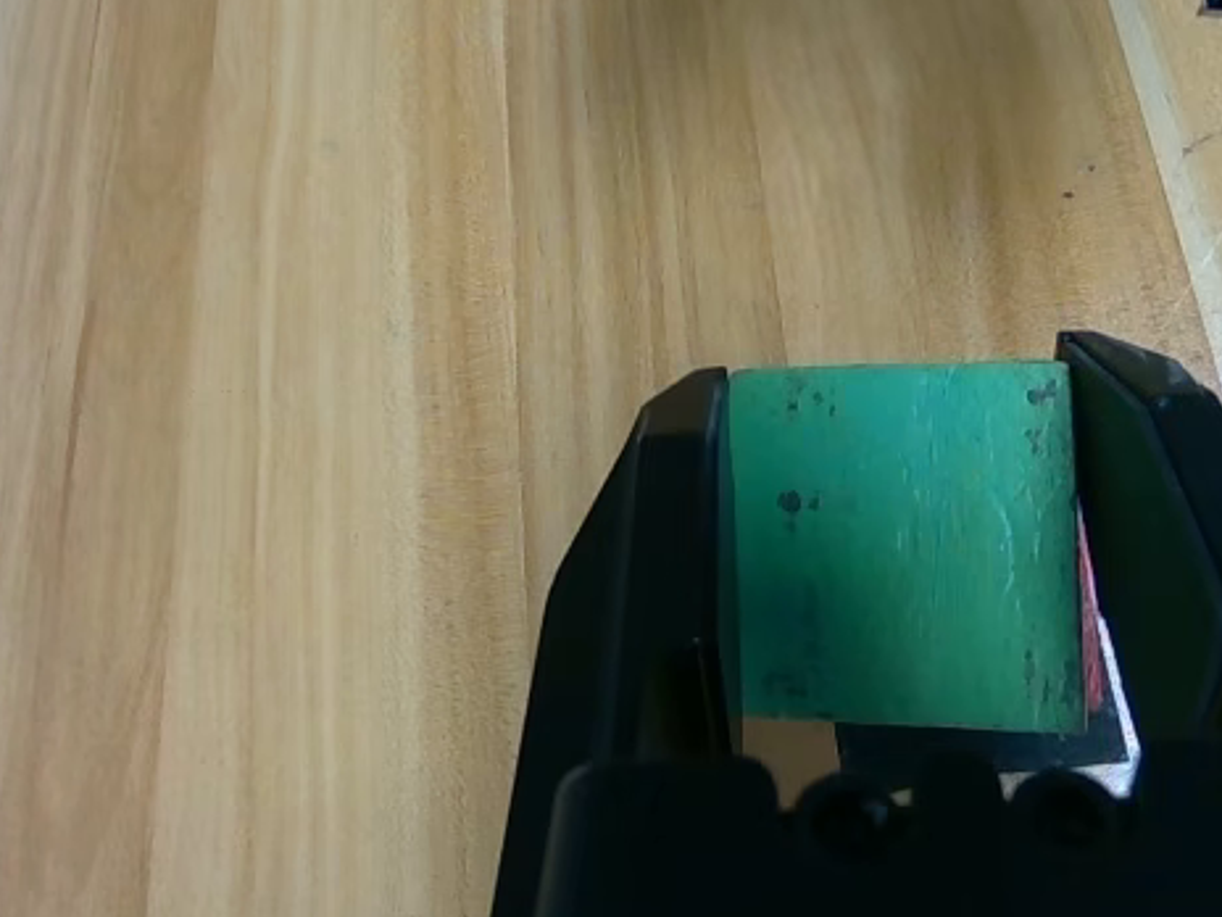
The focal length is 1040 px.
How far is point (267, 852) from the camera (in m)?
0.201
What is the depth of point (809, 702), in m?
0.125
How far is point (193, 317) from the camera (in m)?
0.243
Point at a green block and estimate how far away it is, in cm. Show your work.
Location: (904, 499)
Edges: (901, 368), (911, 724)
Apparent size = √((911 - 901)² + (724 - 368)²) = 356 px
True size ≈ 4.2 cm
Distance from the camera = focal length × true size / apparent size = 1040 × 4.2 / 356 = 12.3 cm
